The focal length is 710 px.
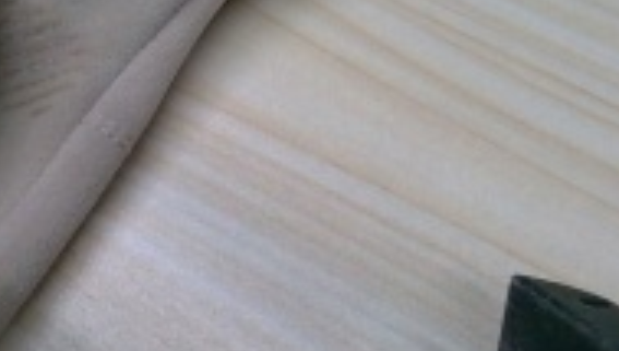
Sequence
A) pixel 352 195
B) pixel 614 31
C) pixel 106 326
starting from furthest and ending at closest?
pixel 614 31 → pixel 352 195 → pixel 106 326

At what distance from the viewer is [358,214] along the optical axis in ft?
0.42

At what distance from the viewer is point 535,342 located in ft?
0.29

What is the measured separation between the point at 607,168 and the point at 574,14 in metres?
0.04

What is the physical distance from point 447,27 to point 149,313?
0.290ft

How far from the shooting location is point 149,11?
146 mm

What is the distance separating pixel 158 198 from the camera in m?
0.12

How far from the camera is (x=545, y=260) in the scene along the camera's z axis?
0.13 m

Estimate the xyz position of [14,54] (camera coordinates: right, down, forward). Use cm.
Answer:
(-5.8, -2.4, 13.6)

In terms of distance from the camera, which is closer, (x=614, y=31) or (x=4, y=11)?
(x=4, y=11)

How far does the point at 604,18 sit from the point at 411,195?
65 mm

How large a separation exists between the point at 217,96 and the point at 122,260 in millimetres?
40

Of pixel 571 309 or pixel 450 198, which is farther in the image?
pixel 450 198

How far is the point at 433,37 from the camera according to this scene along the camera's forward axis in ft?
0.52

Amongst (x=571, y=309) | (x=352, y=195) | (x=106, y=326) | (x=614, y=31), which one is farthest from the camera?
(x=614, y=31)

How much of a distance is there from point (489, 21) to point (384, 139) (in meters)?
0.04

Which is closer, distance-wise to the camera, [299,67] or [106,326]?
[106,326]

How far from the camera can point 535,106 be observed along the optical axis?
150 mm

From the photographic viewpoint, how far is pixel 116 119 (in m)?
0.13

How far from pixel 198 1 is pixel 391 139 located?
4.9cm

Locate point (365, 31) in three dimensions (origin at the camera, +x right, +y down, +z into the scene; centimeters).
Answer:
(1.0, -2.9, 15.5)

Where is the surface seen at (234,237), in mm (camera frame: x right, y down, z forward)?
(-13, 11, 121)

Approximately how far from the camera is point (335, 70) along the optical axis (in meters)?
0.15
